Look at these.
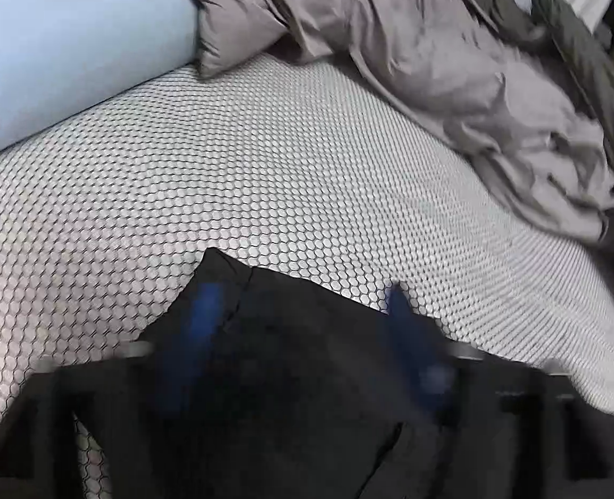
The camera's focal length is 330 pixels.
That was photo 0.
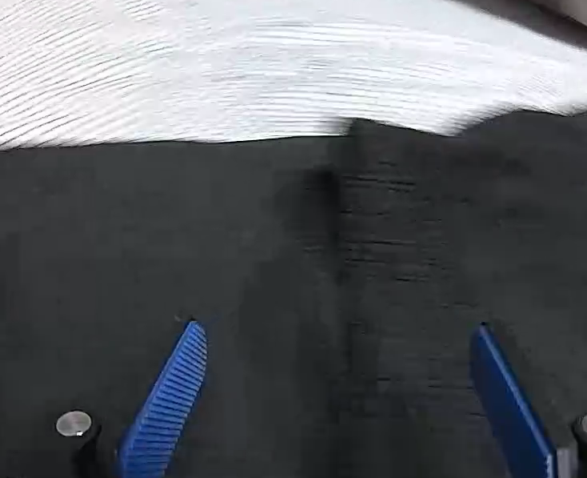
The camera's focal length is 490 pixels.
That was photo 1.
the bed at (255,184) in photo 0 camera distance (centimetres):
29
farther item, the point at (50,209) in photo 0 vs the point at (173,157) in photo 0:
point at (173,157) in photo 0
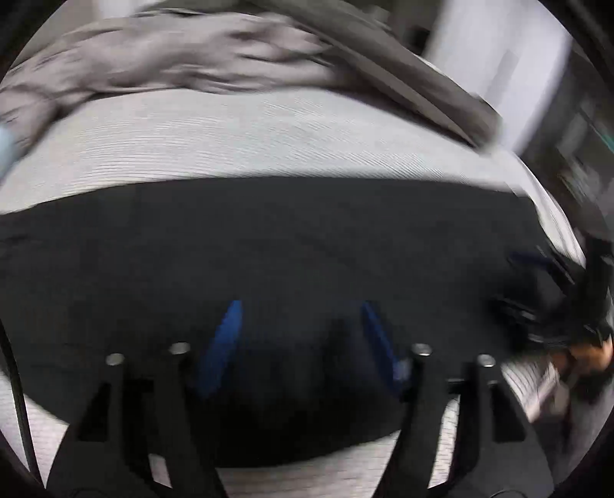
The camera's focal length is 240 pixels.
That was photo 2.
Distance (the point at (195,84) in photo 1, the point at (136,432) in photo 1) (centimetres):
29
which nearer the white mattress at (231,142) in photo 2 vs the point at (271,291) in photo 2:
point at (271,291) in photo 2
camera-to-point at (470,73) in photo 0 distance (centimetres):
40
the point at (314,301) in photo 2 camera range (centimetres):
17
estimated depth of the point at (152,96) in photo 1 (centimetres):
32
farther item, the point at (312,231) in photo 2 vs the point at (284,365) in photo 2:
point at (312,231) in photo 2
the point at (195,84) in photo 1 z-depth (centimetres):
33
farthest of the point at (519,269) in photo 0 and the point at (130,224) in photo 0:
point at (519,269) in photo 0
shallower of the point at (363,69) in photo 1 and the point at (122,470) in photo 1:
point at (122,470) in photo 1
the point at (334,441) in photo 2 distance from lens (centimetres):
11
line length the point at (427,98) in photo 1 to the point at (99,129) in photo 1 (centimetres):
24
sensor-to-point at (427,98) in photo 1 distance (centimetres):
35
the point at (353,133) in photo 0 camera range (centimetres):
39
